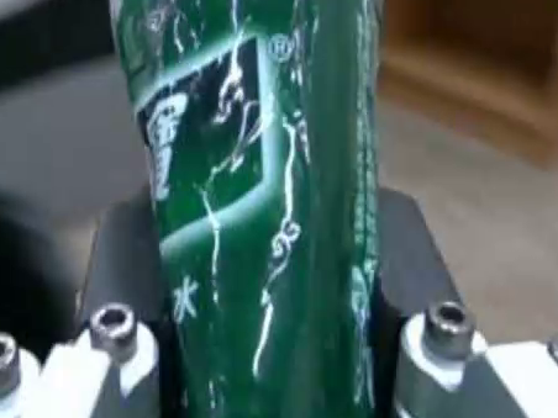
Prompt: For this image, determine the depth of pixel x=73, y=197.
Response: 926 mm

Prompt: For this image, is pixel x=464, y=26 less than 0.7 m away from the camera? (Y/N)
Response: N

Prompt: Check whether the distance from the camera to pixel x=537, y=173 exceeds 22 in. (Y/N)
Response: Y

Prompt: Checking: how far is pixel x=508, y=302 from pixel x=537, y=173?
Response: 338 mm

